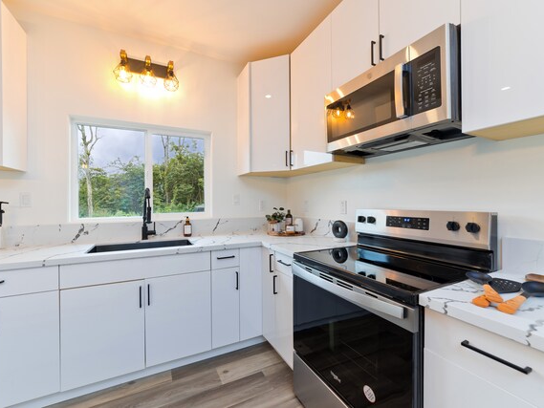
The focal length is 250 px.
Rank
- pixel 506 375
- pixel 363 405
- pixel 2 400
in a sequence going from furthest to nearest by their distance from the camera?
pixel 2 400
pixel 363 405
pixel 506 375

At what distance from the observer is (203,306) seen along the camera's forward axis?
1.82m

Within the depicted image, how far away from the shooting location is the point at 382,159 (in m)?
1.78

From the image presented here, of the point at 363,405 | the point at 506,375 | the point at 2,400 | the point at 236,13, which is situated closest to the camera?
the point at 506,375

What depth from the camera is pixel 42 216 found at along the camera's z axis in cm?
182

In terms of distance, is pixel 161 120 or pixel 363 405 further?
pixel 161 120

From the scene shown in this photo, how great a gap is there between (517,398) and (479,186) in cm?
92

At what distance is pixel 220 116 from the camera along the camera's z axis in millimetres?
2497

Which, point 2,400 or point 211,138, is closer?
point 2,400

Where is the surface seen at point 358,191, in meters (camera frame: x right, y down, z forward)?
(0.66, -0.10, 1.95)

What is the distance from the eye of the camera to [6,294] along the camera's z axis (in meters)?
1.30

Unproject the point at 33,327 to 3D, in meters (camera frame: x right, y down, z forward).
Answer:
(-1.34, 0.69, 1.36)

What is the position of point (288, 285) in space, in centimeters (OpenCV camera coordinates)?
(10, 54, 167)

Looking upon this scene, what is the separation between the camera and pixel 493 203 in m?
1.21

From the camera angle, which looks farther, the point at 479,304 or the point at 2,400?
the point at 2,400

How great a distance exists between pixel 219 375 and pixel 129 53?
8.75ft

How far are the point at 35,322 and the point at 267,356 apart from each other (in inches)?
59.3

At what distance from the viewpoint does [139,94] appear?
2.16m

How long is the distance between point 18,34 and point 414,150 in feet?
9.14

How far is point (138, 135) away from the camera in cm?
228

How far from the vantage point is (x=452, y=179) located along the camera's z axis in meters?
1.37

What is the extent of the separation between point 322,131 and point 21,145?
214cm

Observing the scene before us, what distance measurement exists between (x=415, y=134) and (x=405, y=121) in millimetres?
121
